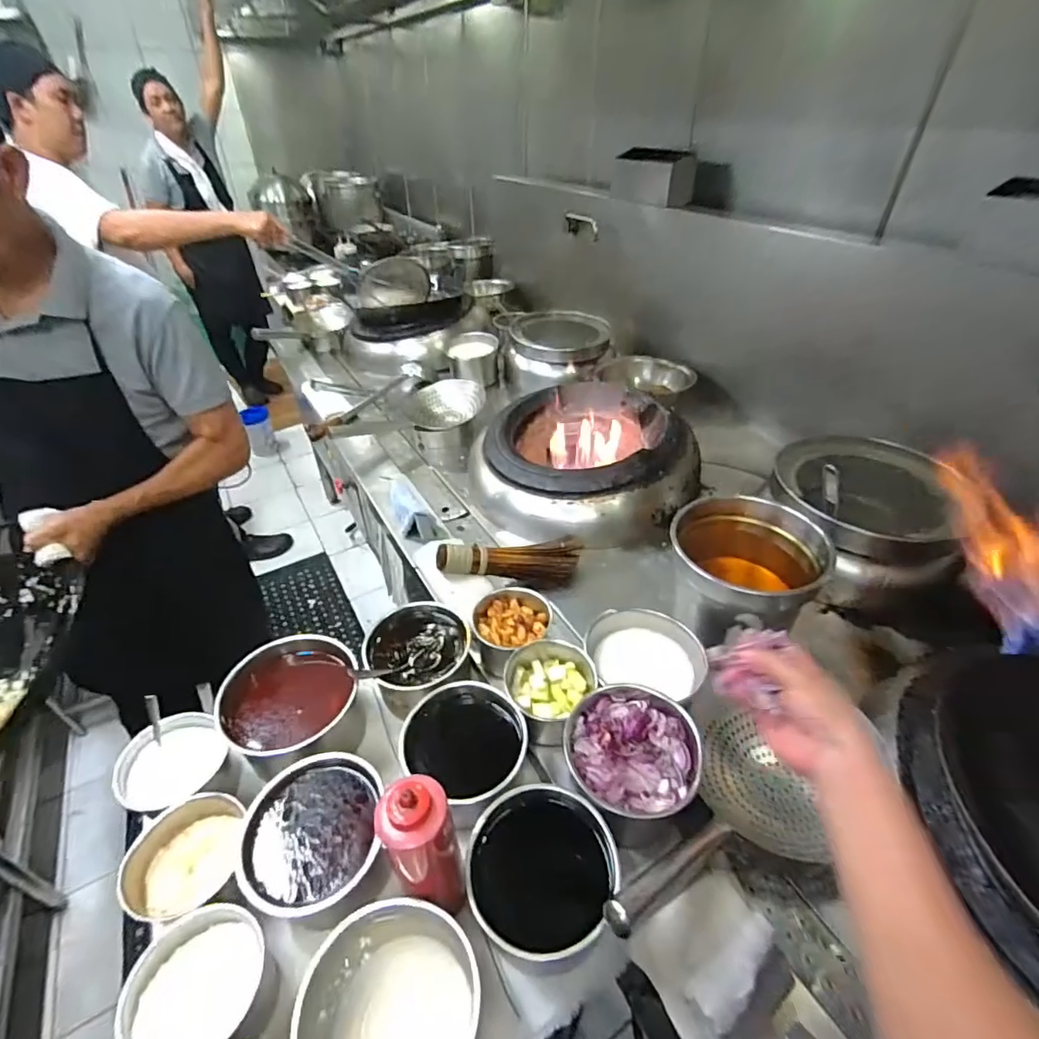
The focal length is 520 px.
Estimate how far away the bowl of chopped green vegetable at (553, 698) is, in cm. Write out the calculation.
Opposite edges: (549, 639), (549, 747)
Actual span ≈ 15.4 cm
Apparent span = 747 − 639 = 108 px
Distance = focal length × actual span / apparent span = 520 × 15.4 / 108 = 74.1 cm
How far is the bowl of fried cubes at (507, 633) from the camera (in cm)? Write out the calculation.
Opposite edges: (502, 589), (501, 677)
Actual span ≈ 14.1 cm
Apparent span = √((502 − 501)² + (677 − 589)²) = 88 px
Distance = focal length × actual span / apparent span = 520 × 14.1 / 88 = 83.3 cm
